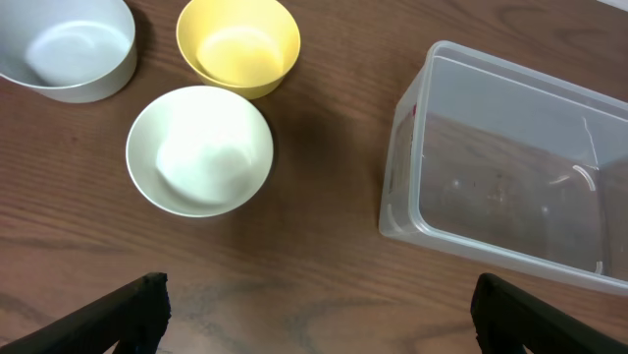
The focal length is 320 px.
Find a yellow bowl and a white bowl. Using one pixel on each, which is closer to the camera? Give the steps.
Yellow bowl: at (238, 37), depth: about 36.1 cm
White bowl: at (199, 142), depth: about 31.3 cm
Comparison: 31.3 < 36.1
Answer: white bowl
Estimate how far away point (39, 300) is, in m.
0.26
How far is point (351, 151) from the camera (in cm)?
35.2
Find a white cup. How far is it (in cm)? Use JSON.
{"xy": [69, 57], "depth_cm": 31.5}
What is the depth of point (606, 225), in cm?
39.3
